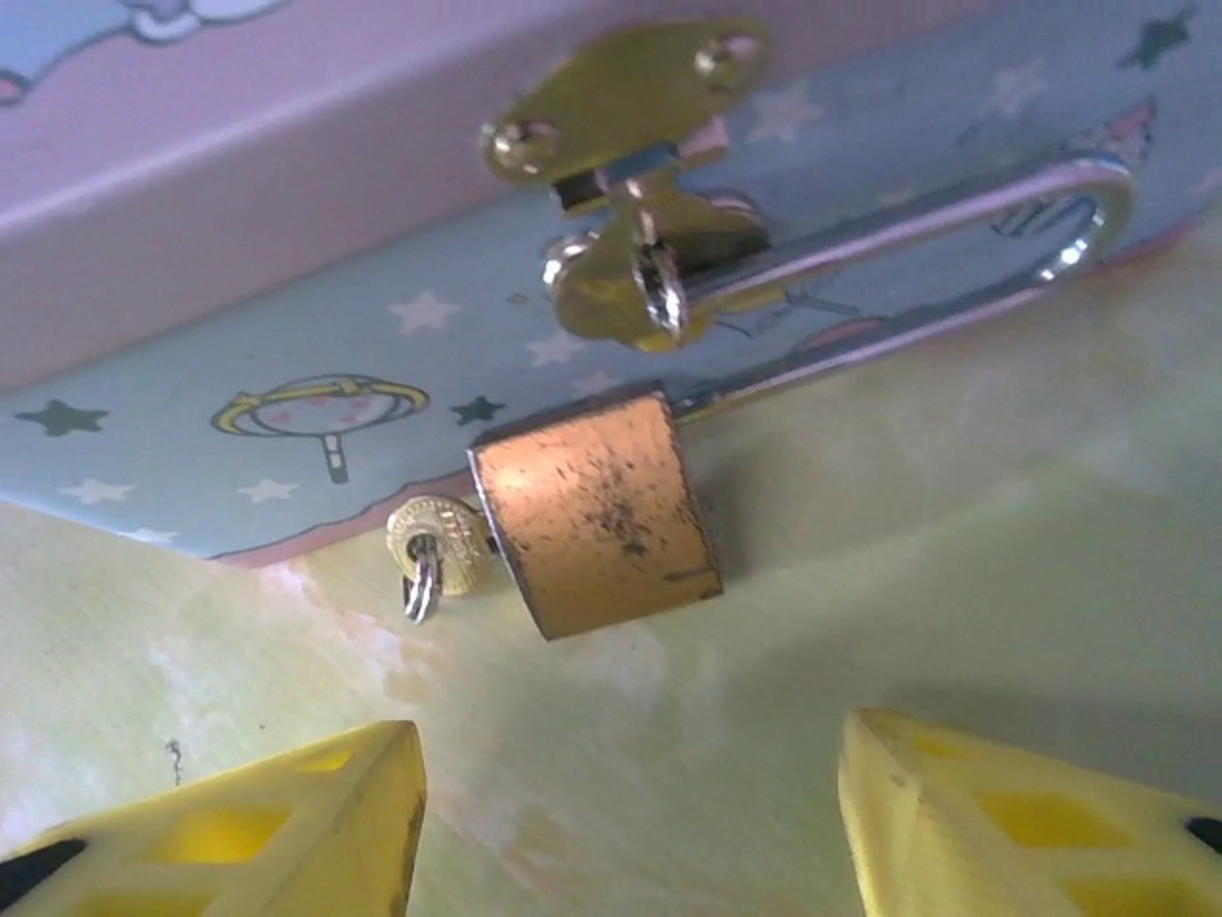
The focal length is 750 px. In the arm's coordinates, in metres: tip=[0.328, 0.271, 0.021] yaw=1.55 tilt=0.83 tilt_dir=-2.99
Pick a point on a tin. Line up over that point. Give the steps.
Tin: pixel (287, 363)
Where the gripper would land: (641, 751)
Error right in the image ≈ -0.025 m
Error up in the image ≈ 0.035 m
Image right, in the arm's axes = (cos(yaw), sin(yaw)) = (cos(1.55), sin(1.55)) = (0.021, 1.000)
Image up, in the arm's axes = (-sin(yaw), cos(yaw)) = (-1.000, 0.021)
Move = error right * image right + error up * image up = -0.025 * (0.021, 1.000) + 0.035 * (-1.000, 0.021) = (-0.036, -0.024) m
Goal = tip + move = (0.328, 0.271) + (-0.036, -0.024) = (0.292, 0.247) m
Length of the move = sqrt((-0.036)^2 + (-0.024)^2) = 0.043 m
Lined up before the move (within 0.02 m)? 0.043 >= 0.02, so no
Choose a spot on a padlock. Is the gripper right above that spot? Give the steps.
Padlock: pixel (598, 512)
Where the gripper would land: (641, 751)
Error right in the image ≈ -0.002 m
Error up in the image ≈ 0.028 m
Image right, in the arm's axes = (cos(yaw), sin(yaw)) = (cos(1.55), sin(1.55)) = (0.021, 1.000)
Image up, in the arm's axes = (-sin(yaw), cos(yaw)) = (-1.000, 0.021)
Move = error right * image right + error up * image up = -0.002 * (0.021, 1.000) + 0.028 * (-1.000, 0.021) = (-0.028, -0.001) m
Goal = tip + move = (0.328, 0.271) + (-0.028, -0.001) = (0.300, 0.270) m
Length of the move = sqrt((-0.028)^2 + (-0.001)^2) = 0.028 m
Lined up (within 0.02 m)? 0.028 >= 0.02, so no
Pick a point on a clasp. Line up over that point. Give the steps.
Clasp: pixel (640, 277)
Where the gripper would land: (641, 751)
Error right in the image ≈ 0.009 m
Error up in the image ≈ 0.043 m
Image right, in the arm's axes = (cos(yaw), sin(yaw)) = (cos(1.55), sin(1.55)) = (0.021, 1.000)
Image up, in the arm's axes = (-sin(yaw), cos(yaw)) = (-1.000, 0.021)
Move = error right * image right + error up * image up = 0.009 * (0.021, 1.000) + 0.043 * (-1.000, 0.021) = (-0.043, 0.010) m
Goal = tip + move = (0.328, 0.271) + (-0.043, 0.010) = (0.285, 0.281) m
Length of the move = sqrt((-0.043)^2 + 0.010^2) = 0.044 m
Lined up before the move (within 0.02 m)? 0.044 >= 0.02, so no
